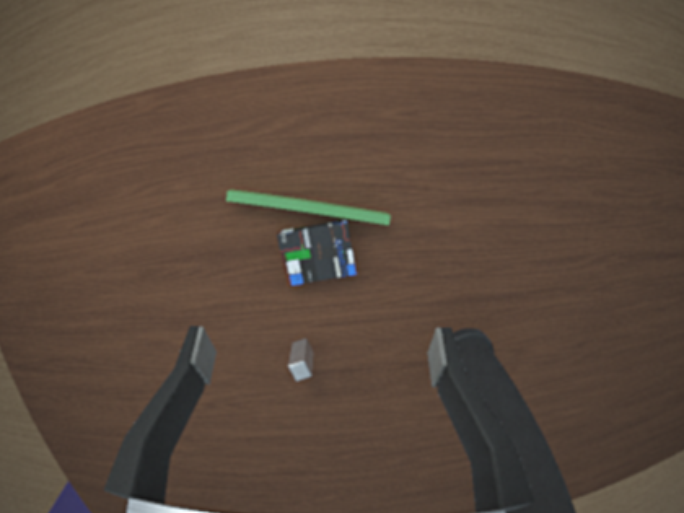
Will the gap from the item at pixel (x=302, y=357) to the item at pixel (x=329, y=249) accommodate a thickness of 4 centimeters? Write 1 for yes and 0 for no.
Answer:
1
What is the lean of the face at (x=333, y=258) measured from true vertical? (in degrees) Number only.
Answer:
90
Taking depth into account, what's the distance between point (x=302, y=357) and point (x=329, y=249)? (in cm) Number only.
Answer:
15
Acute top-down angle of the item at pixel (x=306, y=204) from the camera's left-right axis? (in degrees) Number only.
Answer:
10
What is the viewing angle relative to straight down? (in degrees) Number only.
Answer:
15
